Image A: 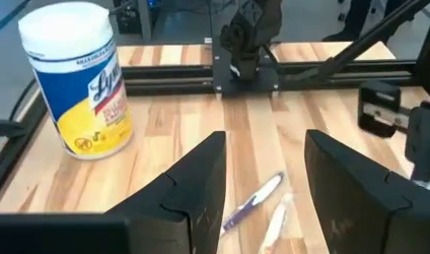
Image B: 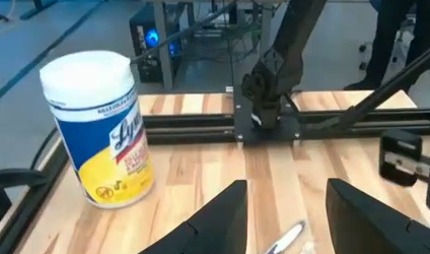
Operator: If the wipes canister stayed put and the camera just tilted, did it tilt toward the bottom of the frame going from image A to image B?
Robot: no
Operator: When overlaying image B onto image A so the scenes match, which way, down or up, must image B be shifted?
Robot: up
